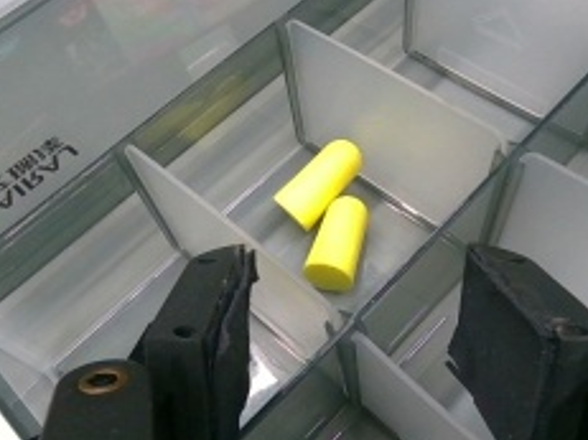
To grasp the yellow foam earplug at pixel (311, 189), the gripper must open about 1 centimeter.
